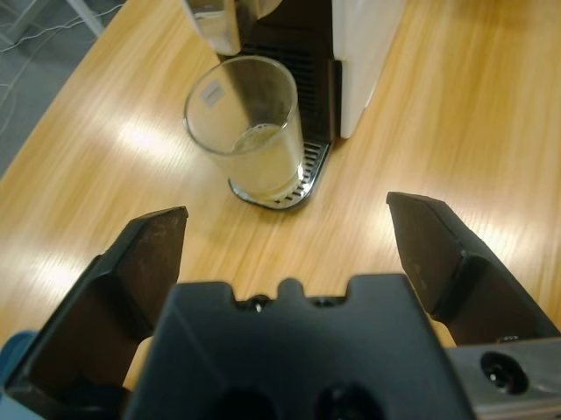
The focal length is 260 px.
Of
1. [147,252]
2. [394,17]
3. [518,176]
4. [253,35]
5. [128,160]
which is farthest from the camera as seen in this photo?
[128,160]

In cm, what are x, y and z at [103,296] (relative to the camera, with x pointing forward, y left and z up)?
(7.2, 5.1, -1.9)

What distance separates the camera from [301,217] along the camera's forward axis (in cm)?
24.5

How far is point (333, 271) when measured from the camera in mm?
225

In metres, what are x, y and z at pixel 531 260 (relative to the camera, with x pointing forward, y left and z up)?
(0.199, -0.191, -0.026)

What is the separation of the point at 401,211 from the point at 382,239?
0.404 feet

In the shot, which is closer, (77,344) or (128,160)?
(77,344)

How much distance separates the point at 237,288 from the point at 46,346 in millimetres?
185

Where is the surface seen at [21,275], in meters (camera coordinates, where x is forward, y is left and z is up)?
(0.285, 0.298, -0.054)

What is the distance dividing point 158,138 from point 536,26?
0.429 metres

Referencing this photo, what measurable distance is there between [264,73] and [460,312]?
0.556ft

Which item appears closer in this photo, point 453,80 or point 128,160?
point 453,80

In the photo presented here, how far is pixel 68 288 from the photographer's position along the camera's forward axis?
26.8 centimetres

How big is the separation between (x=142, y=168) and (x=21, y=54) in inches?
99.37

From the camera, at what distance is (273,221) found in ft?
0.816

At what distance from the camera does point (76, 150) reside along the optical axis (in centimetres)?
32.4

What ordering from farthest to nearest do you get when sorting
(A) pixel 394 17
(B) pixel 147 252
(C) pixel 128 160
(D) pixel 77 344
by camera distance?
(C) pixel 128 160 > (A) pixel 394 17 > (B) pixel 147 252 > (D) pixel 77 344

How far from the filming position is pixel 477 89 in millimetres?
249

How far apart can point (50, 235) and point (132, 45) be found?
282 mm

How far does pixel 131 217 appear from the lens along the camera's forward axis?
0.916ft

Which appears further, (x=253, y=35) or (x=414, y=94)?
(x=414, y=94)

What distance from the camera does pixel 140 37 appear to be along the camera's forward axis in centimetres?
36.6

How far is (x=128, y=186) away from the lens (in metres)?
0.292
